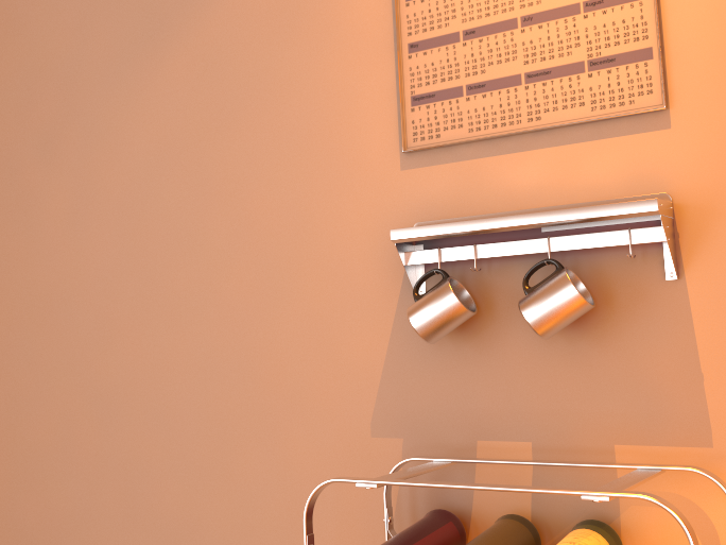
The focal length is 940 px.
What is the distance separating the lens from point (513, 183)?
1385mm

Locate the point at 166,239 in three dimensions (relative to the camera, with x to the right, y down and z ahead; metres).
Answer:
(-0.37, -0.06, 1.78)

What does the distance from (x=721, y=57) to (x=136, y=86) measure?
1107 mm

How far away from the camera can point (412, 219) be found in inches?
58.3

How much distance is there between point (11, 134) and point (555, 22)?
1261 millimetres

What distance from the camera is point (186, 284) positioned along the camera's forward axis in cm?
174

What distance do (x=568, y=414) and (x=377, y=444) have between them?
0.33 meters

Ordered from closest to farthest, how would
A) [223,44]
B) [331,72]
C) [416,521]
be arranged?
[416,521] < [331,72] < [223,44]

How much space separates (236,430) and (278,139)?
20.3 inches

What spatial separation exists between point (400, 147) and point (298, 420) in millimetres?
487

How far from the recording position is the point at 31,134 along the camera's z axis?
79.2 inches

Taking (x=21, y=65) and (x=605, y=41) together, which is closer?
(x=605, y=41)

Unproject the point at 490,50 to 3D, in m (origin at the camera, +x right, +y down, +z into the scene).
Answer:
(0.19, -0.34, 1.41)

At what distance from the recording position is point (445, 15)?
1.45 metres

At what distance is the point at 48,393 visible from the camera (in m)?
1.95

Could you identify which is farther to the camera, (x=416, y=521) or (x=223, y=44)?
(x=223, y=44)

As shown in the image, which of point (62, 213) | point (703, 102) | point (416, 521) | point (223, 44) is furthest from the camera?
point (62, 213)

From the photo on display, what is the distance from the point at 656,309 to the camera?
4.15ft

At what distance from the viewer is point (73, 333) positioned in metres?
1.91

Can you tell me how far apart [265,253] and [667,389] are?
716mm

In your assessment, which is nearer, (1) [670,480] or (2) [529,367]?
(1) [670,480]

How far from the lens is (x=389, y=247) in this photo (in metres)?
1.50

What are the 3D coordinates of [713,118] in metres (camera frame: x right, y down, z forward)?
(0.46, -0.20, 1.23)
